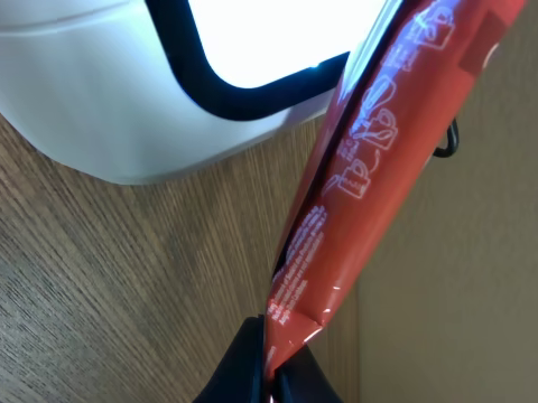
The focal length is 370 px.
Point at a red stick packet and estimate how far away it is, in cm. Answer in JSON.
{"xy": [415, 66], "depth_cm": 5.4}
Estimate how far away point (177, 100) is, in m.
0.067
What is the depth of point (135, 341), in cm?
17.0
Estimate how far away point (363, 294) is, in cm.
34.7
